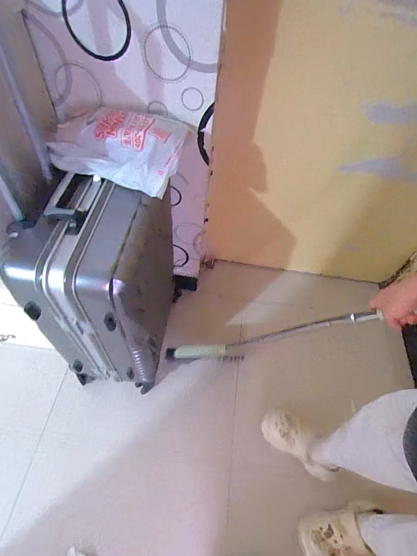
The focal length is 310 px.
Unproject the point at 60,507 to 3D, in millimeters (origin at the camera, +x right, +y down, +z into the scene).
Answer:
(-405, 628, 846)

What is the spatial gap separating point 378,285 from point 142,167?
113.5cm

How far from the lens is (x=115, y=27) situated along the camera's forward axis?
1.981 feet

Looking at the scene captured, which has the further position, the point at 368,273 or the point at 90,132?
the point at 368,273

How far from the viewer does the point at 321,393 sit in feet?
3.504

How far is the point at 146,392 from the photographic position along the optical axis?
1.039 meters

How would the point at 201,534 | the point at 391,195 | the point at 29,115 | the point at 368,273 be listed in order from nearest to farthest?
the point at 29,115, the point at 201,534, the point at 391,195, the point at 368,273

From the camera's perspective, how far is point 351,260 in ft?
4.209

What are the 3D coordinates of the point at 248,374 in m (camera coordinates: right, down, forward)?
(0.144, 0.342, 1.102)

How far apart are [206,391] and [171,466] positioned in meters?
0.247

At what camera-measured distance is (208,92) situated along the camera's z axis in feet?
2.164

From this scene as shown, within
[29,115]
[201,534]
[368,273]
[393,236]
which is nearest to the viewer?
[29,115]

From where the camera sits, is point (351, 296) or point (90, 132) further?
point (351, 296)

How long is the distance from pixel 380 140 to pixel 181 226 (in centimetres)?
63.9

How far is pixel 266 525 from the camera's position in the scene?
87.7 centimetres

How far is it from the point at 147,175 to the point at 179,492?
0.891m

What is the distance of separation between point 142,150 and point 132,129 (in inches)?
1.64

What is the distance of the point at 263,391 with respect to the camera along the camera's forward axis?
1.080 metres

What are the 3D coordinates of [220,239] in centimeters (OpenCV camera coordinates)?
(4.9, -15.8, 127.0)

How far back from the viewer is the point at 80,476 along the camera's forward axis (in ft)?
2.924

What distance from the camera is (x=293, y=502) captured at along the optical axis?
90.4cm

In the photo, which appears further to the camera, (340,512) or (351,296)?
(351,296)

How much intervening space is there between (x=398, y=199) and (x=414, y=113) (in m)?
0.304
